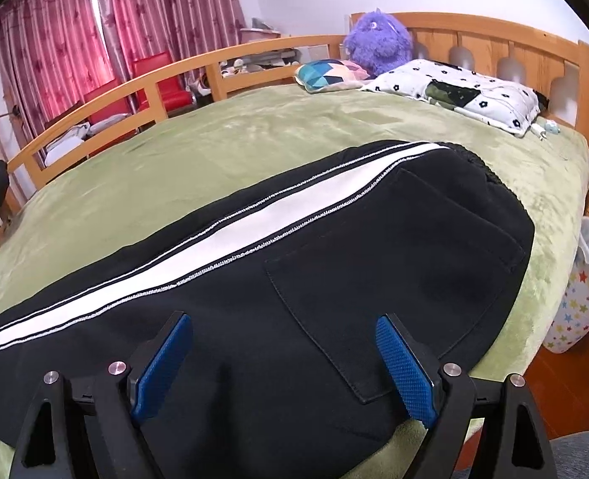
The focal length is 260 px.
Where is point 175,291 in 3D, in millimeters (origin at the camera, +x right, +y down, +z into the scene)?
(-109, 47, 217)

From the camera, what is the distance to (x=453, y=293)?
0.160 m

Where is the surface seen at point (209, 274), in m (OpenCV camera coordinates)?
(-0.077, 0.032, 0.223)

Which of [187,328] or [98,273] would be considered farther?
[98,273]

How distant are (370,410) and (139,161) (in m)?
0.752

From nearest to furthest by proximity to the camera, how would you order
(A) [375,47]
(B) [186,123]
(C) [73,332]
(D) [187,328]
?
(D) [187,328] → (C) [73,332] → (B) [186,123] → (A) [375,47]

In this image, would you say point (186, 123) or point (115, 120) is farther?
point (115, 120)

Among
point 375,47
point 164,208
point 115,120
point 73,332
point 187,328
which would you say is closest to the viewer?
point 187,328

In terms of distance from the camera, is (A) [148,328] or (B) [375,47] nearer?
(A) [148,328]

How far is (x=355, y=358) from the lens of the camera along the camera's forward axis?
0.136 meters

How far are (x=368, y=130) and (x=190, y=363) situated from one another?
504 mm

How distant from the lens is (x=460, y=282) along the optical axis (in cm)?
16.4

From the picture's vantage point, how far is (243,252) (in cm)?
23.1

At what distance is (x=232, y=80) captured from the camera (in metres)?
0.967

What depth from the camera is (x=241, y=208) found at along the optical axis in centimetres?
25.7

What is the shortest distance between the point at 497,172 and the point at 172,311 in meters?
0.488

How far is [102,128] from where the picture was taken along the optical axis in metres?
1.342

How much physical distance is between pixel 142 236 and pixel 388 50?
1207mm

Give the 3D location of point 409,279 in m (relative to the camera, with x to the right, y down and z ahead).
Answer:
(0.086, 0.030, 0.179)

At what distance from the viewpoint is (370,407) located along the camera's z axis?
0.109 meters

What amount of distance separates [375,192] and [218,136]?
1.655 ft

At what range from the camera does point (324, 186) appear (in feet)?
0.853

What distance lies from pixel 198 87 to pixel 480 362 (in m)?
2.053
